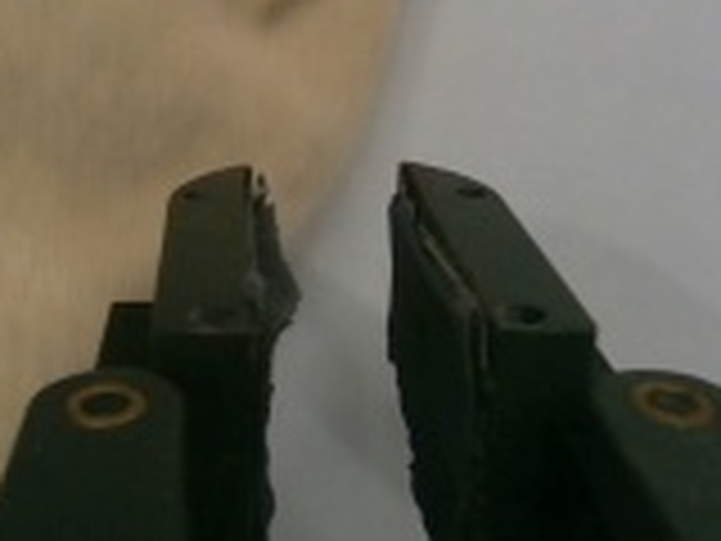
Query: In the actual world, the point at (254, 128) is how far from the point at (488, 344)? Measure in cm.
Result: 6.3 cm
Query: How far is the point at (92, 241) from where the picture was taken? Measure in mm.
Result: 124 mm
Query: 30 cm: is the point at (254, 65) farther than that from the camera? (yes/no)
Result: no
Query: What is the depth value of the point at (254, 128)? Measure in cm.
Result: 13.0 cm
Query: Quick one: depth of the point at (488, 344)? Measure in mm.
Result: 77 mm
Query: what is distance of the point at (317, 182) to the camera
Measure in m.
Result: 0.134 m
